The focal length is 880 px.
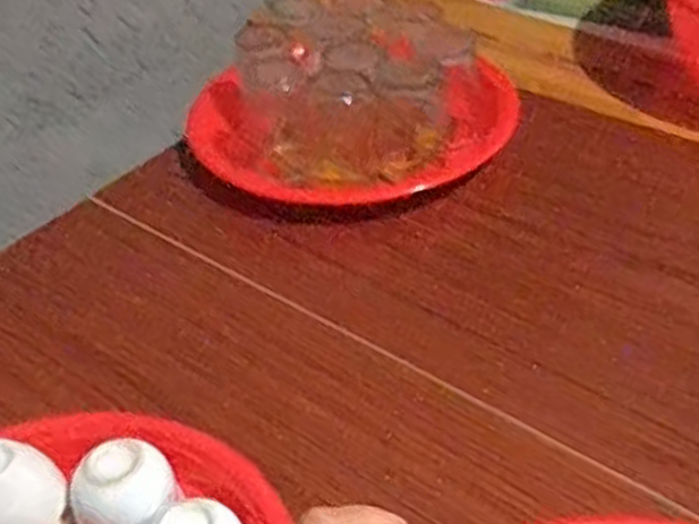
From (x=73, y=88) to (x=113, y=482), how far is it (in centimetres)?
55.4

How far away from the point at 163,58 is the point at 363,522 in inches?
29.96

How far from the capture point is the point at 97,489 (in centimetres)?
42.6

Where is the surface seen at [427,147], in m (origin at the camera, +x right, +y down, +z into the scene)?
(0.061, -0.089, 0.688)

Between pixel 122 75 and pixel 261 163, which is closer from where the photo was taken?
pixel 261 163

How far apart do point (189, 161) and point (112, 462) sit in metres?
0.32

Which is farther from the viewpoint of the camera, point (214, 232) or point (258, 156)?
point (258, 156)

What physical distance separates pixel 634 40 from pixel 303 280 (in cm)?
49.2

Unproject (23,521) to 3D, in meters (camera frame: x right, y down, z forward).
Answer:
(-0.160, 0.127, 0.431)

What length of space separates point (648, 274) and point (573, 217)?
0.07m

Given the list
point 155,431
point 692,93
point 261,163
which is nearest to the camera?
point 155,431

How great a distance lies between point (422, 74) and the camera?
643 millimetres

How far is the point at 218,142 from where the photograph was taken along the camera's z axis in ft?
2.32

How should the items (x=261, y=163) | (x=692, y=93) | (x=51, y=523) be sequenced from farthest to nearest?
(x=692, y=93)
(x=261, y=163)
(x=51, y=523)

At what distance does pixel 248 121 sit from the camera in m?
0.73

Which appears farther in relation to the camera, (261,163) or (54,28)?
(54,28)

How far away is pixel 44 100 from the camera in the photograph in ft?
2.82

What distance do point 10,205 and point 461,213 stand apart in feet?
1.56

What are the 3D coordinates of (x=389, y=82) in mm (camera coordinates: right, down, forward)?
(29, -130, 637)

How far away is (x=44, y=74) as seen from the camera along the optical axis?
0.85 m

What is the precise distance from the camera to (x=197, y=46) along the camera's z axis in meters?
0.96

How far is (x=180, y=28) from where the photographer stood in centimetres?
93.8

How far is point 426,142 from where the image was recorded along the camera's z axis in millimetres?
688
